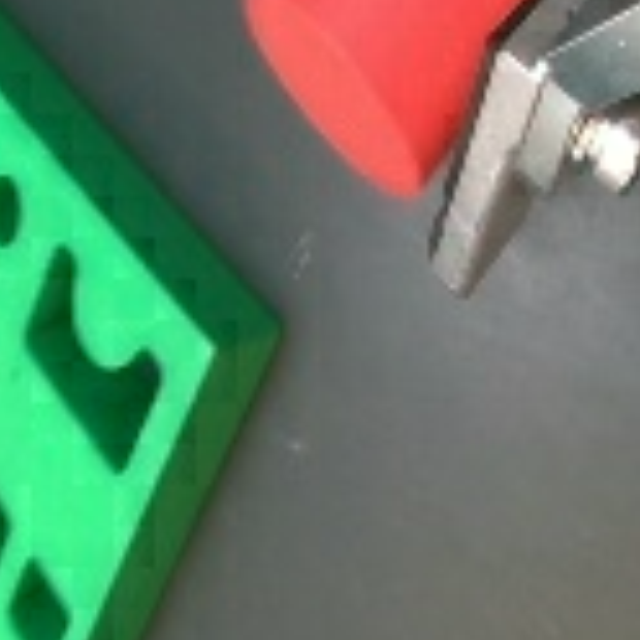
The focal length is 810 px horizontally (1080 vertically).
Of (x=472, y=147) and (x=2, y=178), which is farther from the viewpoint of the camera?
(x=2, y=178)

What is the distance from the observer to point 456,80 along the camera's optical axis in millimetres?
174

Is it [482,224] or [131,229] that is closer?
[482,224]

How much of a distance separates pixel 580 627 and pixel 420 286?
9.5 centimetres

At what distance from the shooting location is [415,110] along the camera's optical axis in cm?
16.9

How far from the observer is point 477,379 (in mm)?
285

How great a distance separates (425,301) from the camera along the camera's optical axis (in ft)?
0.954

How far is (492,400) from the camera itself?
28.3cm

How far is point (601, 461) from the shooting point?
0.885ft

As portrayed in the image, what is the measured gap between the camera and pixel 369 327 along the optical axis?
0.301 metres

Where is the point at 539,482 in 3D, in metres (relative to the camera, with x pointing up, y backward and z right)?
(-0.039, -0.279, 0.070)

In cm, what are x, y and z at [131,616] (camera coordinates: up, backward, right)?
(-9.1, -33.6, -7.8)

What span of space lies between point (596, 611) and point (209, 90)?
19.7 centimetres

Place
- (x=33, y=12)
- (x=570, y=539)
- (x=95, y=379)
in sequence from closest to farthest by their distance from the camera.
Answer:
(x=570, y=539), (x=95, y=379), (x=33, y=12)

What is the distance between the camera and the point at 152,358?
0.344m

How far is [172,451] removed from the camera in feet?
0.935

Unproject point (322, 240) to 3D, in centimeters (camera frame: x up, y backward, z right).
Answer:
(2.3, -30.6, 0.1)

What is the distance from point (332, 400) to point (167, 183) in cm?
9.8

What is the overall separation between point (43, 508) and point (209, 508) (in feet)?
0.219

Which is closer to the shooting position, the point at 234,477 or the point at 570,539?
the point at 570,539

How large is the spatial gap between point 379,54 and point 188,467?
17.3 cm

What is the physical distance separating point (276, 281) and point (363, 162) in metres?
0.130

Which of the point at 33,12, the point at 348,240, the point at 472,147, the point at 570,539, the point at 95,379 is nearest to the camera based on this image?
the point at 472,147
